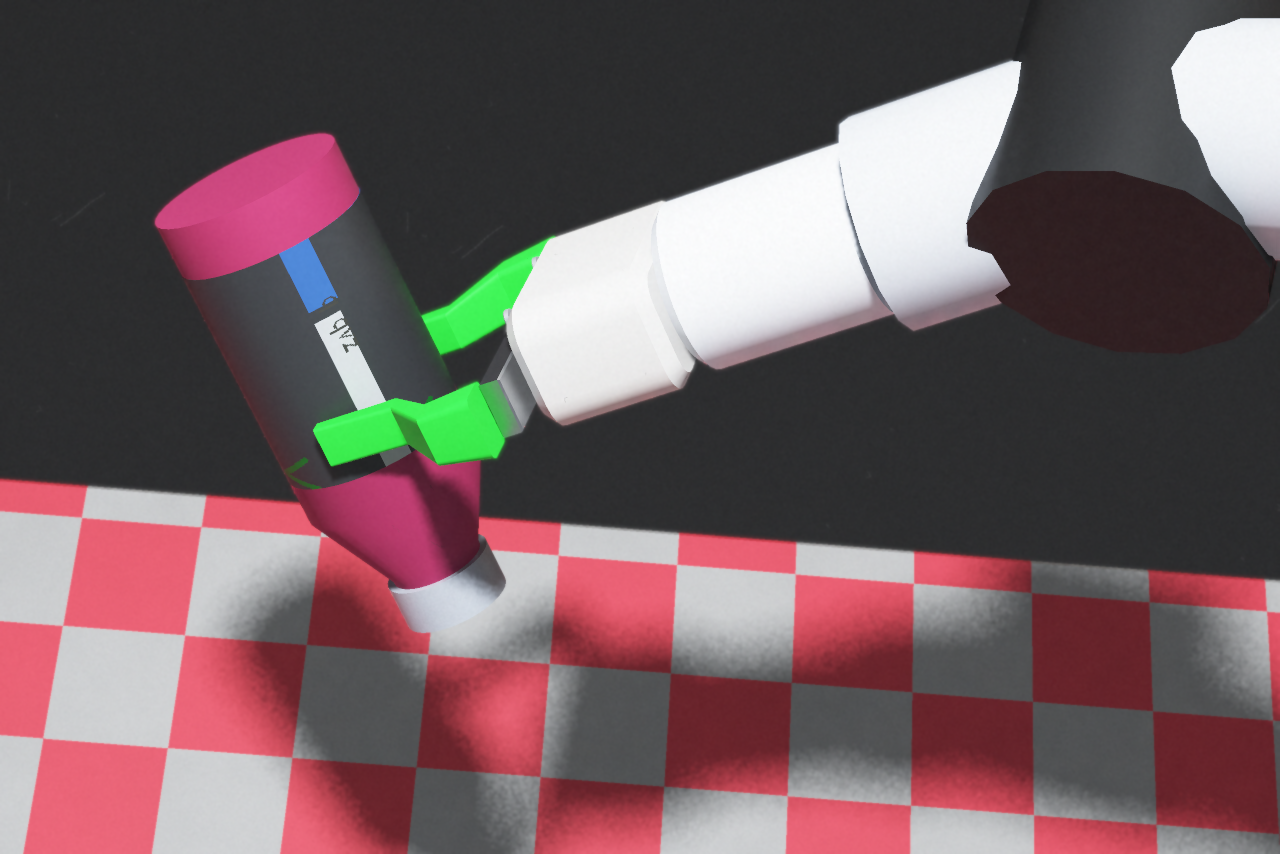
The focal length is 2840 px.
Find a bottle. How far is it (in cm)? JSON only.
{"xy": [331, 356], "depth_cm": 73.2}
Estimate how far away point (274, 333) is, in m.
0.729
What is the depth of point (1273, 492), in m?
2.091
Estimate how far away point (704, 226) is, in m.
0.708
